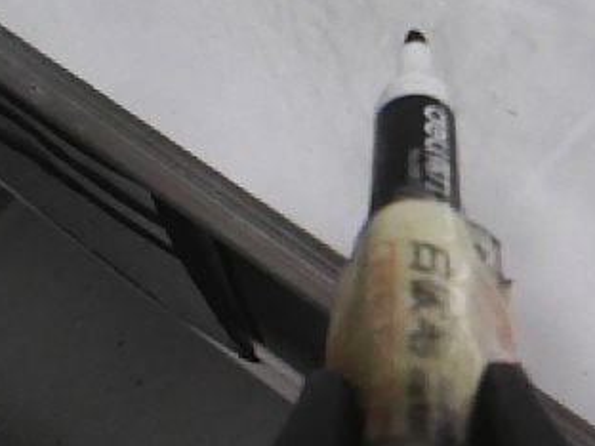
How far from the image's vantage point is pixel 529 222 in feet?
0.832

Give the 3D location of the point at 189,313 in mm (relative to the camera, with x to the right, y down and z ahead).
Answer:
(-76, 64, 684)

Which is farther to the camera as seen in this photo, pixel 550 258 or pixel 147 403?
pixel 147 403

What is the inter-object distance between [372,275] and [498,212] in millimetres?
141

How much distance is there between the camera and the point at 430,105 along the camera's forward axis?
0.152 m

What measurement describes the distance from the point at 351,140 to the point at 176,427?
92.6 cm

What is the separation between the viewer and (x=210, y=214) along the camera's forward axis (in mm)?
321

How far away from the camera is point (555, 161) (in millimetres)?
244

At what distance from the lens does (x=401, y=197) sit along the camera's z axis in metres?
0.135

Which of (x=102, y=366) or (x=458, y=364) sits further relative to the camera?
(x=102, y=366)

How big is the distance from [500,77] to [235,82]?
0.308 feet

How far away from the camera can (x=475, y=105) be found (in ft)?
0.835

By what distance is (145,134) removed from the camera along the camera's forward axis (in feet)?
1.092

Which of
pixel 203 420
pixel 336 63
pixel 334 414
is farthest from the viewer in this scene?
pixel 203 420

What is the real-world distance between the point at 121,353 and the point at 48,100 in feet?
2.953

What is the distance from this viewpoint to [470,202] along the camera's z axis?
26.3 centimetres

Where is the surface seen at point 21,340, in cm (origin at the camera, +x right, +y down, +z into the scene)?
(-34.5, 14.7, 125.1)

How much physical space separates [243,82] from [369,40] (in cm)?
5.0

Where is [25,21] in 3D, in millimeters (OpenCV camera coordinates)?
(-98, -74, 354)

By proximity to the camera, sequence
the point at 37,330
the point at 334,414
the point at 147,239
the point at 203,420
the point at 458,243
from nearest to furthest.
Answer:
the point at 334,414
the point at 458,243
the point at 147,239
the point at 203,420
the point at 37,330

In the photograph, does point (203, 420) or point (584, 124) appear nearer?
point (584, 124)

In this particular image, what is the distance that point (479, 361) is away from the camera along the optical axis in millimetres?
116
